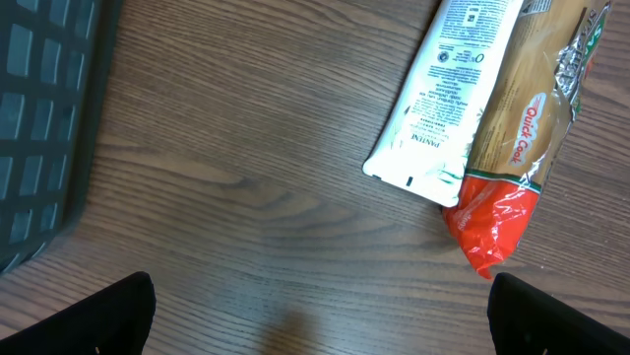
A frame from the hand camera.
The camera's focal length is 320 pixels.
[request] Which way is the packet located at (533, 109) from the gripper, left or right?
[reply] right
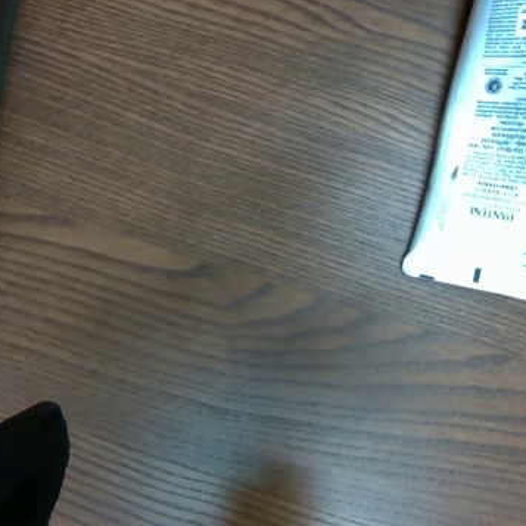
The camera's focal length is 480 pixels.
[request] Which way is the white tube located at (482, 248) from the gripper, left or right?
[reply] right
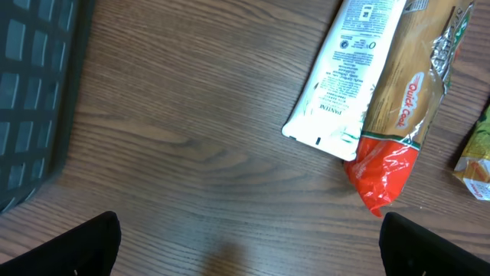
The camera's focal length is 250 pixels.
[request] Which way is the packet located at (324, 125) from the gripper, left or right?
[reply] right
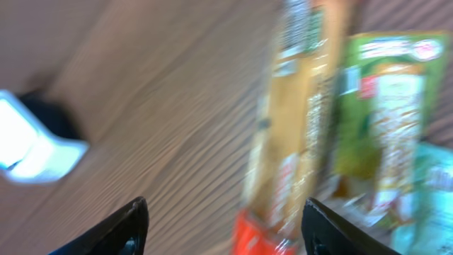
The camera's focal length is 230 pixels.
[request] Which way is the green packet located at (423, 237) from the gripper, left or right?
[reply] right
